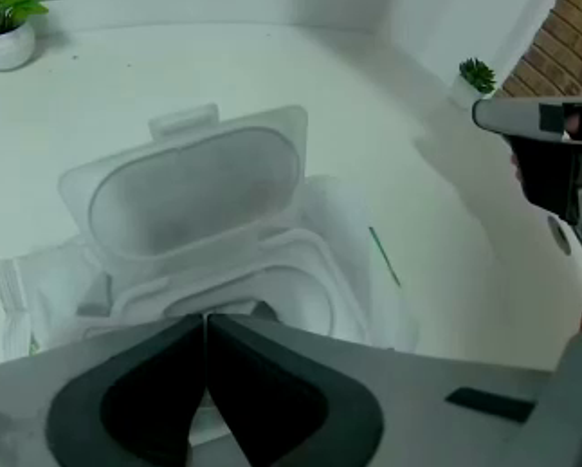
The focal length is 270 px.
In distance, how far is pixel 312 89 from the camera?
0.927 ft

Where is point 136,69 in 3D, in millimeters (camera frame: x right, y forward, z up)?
(-139, 197, 155)

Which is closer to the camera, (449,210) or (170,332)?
(170,332)

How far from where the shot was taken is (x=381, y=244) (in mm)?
204

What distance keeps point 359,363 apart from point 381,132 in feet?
0.85

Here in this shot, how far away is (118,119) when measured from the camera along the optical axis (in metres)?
0.16

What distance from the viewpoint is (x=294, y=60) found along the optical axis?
0.31 meters

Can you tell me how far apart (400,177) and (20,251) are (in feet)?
0.97

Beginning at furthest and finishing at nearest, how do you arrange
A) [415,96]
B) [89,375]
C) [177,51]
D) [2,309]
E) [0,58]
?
[415,96], [177,51], [0,58], [2,309], [89,375]

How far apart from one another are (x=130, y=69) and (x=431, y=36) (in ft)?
1.90

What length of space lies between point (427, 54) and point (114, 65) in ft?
1.90

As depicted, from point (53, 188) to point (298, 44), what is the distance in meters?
0.37

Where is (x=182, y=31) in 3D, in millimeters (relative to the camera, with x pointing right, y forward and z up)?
(-119, 259, 250)

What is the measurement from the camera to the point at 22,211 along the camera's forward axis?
106 millimetres

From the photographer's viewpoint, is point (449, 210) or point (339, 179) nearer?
point (339, 179)

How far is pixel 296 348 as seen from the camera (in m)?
0.09

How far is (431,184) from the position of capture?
0.888ft

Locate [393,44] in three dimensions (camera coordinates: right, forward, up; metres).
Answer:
(0.246, 0.515, 0.384)

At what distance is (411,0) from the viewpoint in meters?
0.48

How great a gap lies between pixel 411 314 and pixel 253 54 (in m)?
0.30

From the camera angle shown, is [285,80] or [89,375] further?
[285,80]

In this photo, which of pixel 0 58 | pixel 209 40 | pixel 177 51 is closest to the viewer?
pixel 0 58

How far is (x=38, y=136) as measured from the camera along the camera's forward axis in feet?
0.42
